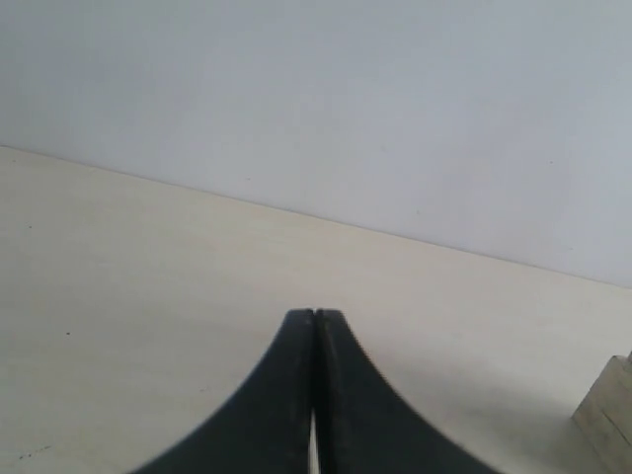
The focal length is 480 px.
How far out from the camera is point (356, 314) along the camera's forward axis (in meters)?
0.526

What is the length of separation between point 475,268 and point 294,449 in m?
0.681

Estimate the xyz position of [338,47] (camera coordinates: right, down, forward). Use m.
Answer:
(0.030, -0.208, 0.607)

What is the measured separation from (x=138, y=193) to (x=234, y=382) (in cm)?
34.3

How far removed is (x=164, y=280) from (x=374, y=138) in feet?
1.101

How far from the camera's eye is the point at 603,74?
2.033 ft

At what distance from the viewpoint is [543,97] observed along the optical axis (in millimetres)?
634

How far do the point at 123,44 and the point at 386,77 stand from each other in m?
0.331

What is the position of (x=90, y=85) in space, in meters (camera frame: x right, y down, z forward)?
(-0.289, -0.167, 0.633)

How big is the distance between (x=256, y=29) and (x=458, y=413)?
47.7 cm

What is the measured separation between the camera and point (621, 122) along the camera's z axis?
65.0 centimetres

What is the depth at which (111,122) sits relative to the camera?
0.657 m

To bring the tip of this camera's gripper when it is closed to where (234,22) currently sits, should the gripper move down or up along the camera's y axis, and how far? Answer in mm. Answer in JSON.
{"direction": "up", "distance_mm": 266}

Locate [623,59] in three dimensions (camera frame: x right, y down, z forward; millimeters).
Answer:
(385, -194, 611)

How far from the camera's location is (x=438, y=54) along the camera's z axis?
24.00 inches

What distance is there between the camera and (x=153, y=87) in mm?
633

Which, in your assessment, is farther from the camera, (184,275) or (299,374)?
(184,275)

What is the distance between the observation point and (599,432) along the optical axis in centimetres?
43.4

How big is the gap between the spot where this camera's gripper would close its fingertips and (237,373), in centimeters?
31.3

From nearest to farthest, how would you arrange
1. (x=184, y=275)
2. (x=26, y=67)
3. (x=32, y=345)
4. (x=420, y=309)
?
(x=32, y=345), (x=184, y=275), (x=420, y=309), (x=26, y=67)

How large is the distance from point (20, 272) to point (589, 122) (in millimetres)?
688

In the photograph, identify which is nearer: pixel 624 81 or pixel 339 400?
pixel 339 400

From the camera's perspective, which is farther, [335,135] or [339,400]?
[335,135]

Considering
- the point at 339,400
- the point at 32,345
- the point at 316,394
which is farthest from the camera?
the point at 32,345

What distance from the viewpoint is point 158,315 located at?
0.447 m

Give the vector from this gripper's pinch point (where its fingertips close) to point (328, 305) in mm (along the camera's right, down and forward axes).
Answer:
(13, 66, 408)

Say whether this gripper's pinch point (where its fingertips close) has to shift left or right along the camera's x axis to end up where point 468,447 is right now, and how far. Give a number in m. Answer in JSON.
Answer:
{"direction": "right", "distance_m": 0.124}
